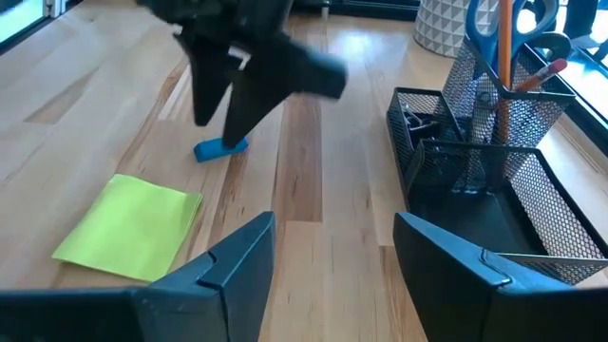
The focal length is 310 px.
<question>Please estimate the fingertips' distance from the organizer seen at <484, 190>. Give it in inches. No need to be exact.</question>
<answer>9 in</answer>
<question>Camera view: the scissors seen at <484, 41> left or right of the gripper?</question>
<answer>right</answer>
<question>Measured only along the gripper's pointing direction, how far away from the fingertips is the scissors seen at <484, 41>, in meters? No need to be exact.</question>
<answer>0.19 m</answer>
